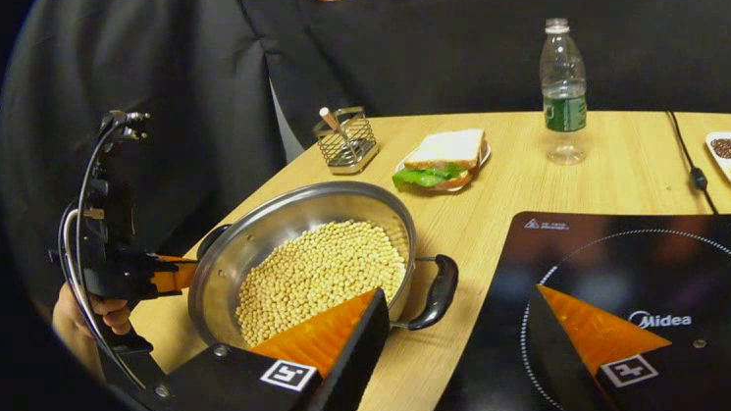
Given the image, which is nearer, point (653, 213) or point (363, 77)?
point (653, 213)

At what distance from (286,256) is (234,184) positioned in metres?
0.828

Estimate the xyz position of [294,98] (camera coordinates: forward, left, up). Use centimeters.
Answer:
(99.8, 24.7, 38.7)

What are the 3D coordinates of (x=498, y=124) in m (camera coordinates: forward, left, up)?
(0.562, -0.251, 0.179)

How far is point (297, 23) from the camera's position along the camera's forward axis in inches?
31.10

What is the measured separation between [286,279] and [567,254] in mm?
290

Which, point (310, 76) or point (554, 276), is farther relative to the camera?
point (310, 76)

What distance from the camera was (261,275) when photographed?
370 millimetres

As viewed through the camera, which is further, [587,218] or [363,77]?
[363,77]

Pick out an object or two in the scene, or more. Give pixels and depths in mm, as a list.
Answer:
- plate (460, 186): 418 mm
- cooktop (707, 269): 136 mm

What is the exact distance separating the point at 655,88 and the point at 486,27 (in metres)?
0.389

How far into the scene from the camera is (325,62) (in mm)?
845

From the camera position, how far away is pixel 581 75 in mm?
294

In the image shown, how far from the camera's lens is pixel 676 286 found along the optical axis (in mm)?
145

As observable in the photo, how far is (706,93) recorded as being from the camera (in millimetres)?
329

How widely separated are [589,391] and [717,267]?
0.222 metres

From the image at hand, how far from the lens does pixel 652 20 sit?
1.036 feet

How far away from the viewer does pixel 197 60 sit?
864mm
